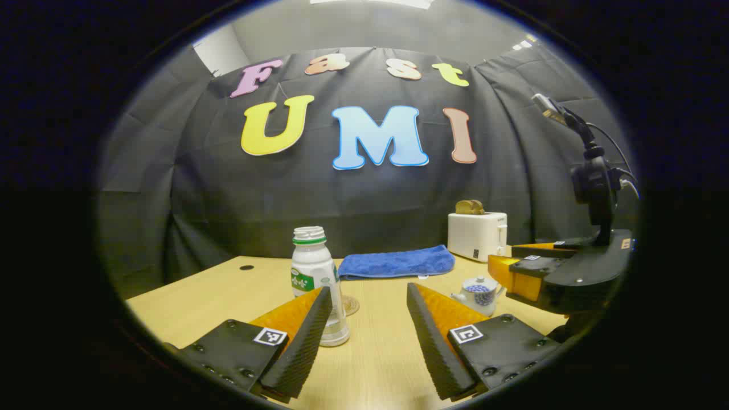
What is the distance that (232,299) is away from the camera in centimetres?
30.4

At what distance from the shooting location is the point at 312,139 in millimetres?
650

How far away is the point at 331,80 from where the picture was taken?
658 mm

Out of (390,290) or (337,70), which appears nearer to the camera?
(390,290)

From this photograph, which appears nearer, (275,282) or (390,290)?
(390,290)

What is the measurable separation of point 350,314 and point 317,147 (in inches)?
24.83

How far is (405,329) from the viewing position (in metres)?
0.234

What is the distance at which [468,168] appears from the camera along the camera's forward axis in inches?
27.10

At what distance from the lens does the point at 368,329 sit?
242 mm

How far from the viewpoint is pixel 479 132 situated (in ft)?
2.287

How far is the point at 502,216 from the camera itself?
1.576ft

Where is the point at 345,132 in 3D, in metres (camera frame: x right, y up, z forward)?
(-0.073, 0.336, 0.654)

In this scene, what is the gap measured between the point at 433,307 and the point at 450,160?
0.733 m

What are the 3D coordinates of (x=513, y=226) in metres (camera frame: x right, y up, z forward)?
(0.762, -0.105, 0.701)

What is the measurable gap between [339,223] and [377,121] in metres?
0.488

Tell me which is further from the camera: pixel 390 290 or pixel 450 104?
pixel 450 104
